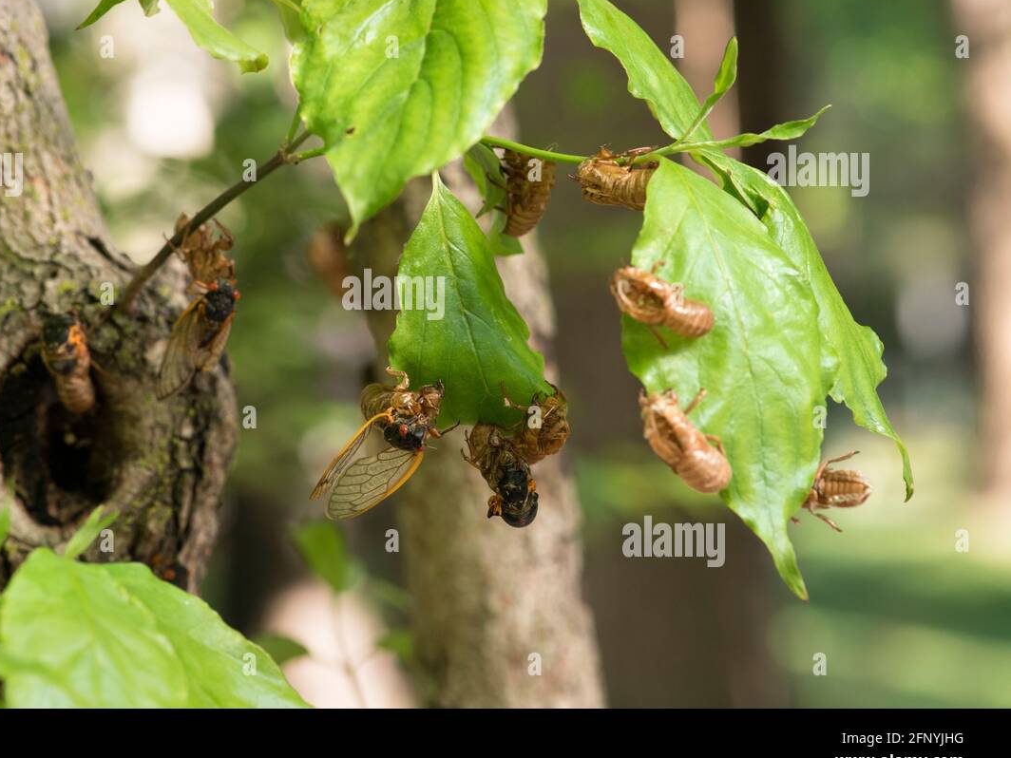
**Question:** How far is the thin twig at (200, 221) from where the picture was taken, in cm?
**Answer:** About 36.7 centimetres

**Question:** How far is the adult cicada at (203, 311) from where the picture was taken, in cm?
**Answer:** About 37.8 centimetres

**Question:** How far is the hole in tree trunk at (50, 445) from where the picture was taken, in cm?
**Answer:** About 40.2 centimetres

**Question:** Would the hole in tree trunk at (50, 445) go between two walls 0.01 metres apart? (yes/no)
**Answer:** No

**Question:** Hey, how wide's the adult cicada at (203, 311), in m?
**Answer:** About 0.011 metres

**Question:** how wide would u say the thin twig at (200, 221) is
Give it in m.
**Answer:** About 0.003 metres

